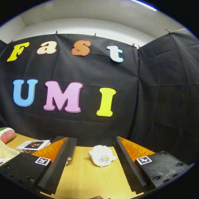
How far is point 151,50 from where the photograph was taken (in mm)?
825

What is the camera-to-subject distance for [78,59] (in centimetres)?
83.9

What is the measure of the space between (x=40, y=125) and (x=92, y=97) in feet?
2.022

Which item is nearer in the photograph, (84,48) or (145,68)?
(84,48)

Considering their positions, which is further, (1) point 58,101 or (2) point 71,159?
(1) point 58,101

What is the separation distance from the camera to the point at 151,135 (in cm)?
75.1

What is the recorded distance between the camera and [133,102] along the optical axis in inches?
40.27

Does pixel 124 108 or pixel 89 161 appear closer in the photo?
pixel 89 161

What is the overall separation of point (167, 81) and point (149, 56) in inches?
18.22

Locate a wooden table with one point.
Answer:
(86,176)

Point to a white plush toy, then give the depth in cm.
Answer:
[102,156], 44.4 cm

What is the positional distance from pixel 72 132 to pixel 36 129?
1.258 feet

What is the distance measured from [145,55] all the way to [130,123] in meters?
1.008

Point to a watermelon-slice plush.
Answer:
[4, 134]

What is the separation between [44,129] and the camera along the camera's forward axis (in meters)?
0.737

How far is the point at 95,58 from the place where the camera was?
0.891 meters

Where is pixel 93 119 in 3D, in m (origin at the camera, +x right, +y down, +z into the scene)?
(-0.061, 0.221, 0.877)

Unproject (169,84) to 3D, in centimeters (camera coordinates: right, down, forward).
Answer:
(64.6, -16.1, 64.5)

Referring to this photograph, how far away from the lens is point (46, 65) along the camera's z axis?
744 millimetres

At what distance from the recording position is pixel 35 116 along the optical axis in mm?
718
